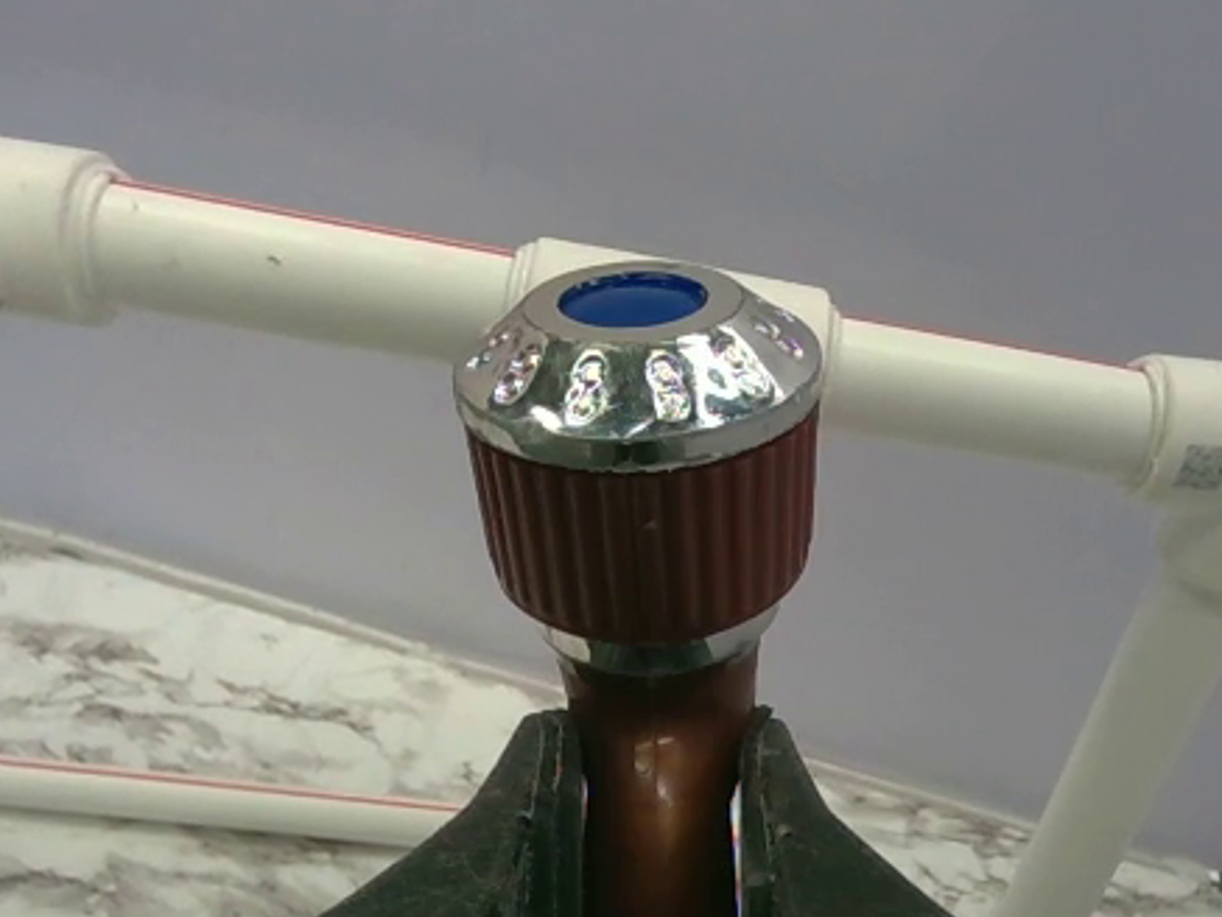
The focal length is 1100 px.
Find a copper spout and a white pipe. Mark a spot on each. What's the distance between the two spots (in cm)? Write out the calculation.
Copper spout: at (661, 736), depth ≈ 12.4 cm
White pipe: at (1170, 658), depth ≈ 26.9 cm
Offset across the image ≈ 11.9 cm
Depth offset = 26.9 − 12.4 = 14.5 cm
Total distance = √(offset across the image² + depth offset²) = √(11.9² + 14.5²) = 18.8 cm
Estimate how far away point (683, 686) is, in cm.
12.1
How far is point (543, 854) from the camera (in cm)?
10.4
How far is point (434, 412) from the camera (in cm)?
64.5
